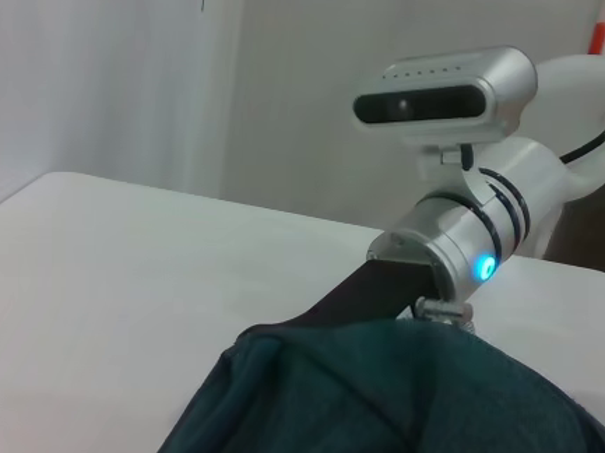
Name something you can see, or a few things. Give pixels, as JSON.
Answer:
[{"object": "blue bag", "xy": [390, 441]}, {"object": "silver arm segment", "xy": [474, 250]}]

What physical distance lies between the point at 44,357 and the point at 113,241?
0.645 ft

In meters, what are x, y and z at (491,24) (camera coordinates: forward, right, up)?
(1.603, 0.356, 0.383)

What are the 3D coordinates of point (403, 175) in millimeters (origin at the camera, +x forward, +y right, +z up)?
(1724, 204, 104)

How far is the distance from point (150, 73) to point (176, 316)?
0.534 meters

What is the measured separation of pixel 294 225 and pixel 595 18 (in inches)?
39.84

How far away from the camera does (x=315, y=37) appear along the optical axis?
63.86 inches

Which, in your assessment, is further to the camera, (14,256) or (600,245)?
(600,245)

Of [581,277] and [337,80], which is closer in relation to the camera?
[581,277]

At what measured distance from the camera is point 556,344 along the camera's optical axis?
689 mm

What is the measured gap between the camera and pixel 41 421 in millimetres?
498

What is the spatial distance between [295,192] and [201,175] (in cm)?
27.8

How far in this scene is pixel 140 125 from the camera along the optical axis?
3.584ft

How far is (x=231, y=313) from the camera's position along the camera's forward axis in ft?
2.146

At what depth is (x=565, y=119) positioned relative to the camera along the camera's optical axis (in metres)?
0.536

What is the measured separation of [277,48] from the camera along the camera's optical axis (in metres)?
1.632

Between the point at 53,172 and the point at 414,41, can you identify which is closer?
the point at 53,172

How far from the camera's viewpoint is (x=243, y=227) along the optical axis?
0.825 m
